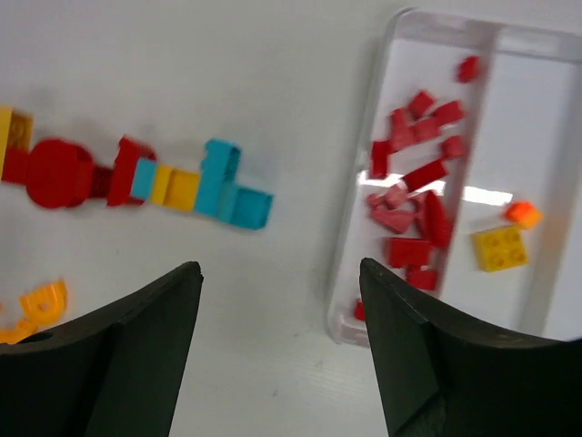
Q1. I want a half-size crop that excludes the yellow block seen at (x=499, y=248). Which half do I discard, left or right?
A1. Right

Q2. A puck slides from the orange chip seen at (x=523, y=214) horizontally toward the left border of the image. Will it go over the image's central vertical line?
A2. Yes

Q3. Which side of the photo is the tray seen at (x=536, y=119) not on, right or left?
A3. Left

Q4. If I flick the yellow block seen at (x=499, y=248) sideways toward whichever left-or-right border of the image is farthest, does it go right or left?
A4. Left

